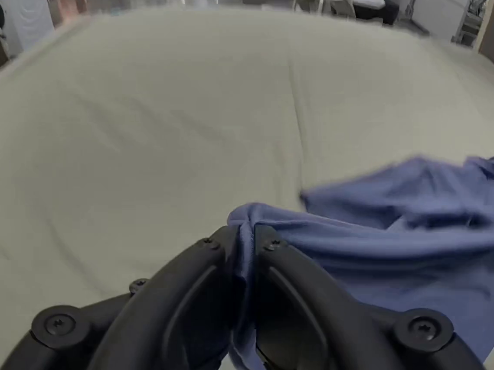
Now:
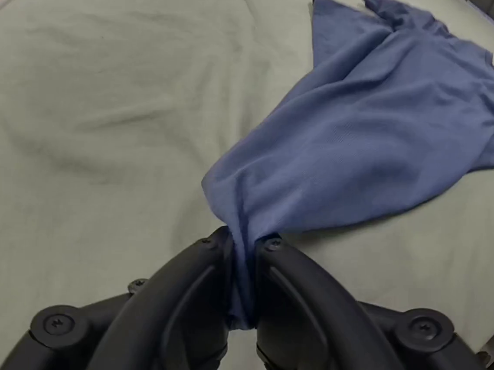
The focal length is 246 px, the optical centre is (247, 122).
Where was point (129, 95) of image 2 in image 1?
[163, 237]
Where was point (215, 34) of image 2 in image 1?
[258, 171]
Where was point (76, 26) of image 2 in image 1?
[120, 112]
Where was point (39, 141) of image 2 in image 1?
[74, 254]
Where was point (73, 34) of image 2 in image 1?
[116, 123]
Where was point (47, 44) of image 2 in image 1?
[89, 127]
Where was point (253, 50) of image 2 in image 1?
[293, 203]
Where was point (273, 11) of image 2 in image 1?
[324, 141]
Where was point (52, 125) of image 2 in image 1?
[87, 242]
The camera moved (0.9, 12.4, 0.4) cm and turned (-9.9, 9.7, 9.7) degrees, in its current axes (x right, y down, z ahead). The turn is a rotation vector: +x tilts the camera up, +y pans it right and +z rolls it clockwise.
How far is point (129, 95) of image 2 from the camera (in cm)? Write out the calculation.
Same point in image 1: (163, 237)
Lens distortion: too large to triangulate
Depth: about 22.9 cm
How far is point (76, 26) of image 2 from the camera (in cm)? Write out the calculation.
Same point in image 1: (120, 112)
Lens distortion: too large to triangulate
Depth: about 32.6 cm
